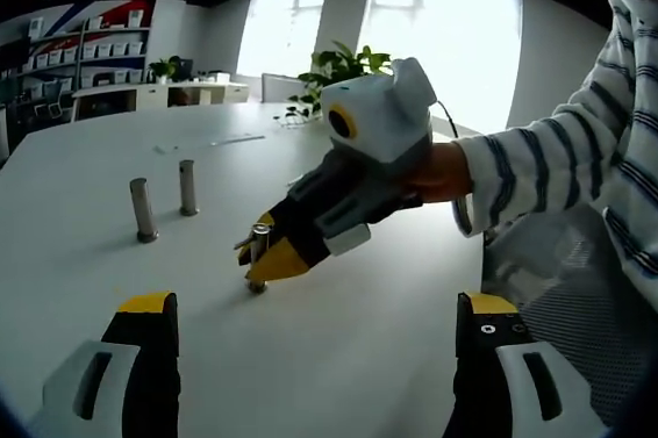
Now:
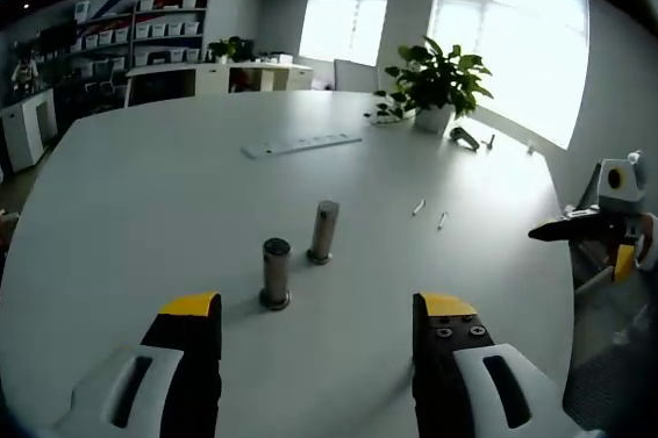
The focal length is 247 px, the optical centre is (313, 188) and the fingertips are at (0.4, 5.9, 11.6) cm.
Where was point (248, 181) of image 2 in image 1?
[160, 177]
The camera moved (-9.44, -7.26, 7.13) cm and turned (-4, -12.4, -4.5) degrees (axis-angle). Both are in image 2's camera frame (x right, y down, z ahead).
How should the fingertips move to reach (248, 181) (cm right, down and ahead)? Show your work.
In image 1: (160, 177)
Lens distortion: too large to triangulate
Estimated depth ~ 34.8 cm
Right of the camera ~ -9.4 cm
Down from the camera ~ -1.0 cm
From the fingertips = (right, down, depth) - fingertips = (-9.4, -1.0, 34.8) - (0.4, 5.9, 11.6) = (-9.8, -6.9, 23.2) cm
Would the fingertips close on that exact spot? no
